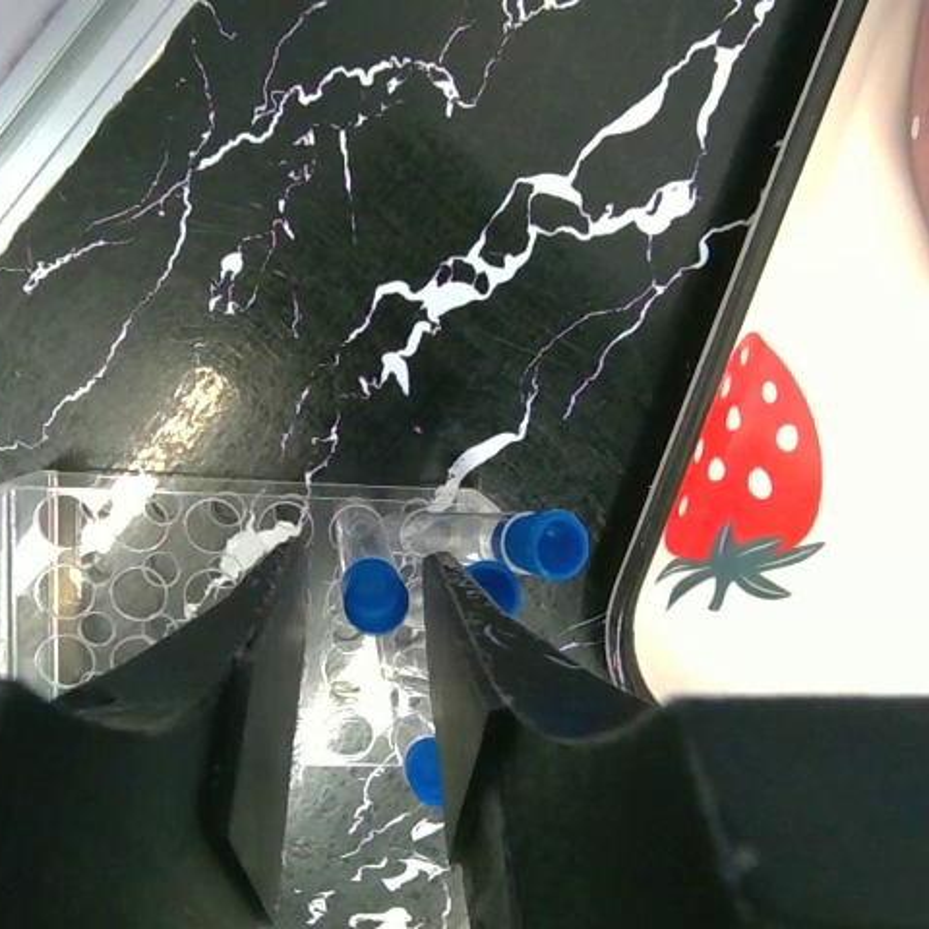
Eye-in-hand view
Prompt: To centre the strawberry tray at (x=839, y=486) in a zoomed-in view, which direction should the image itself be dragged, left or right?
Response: Left

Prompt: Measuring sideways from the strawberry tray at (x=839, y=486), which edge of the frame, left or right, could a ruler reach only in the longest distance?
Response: Left

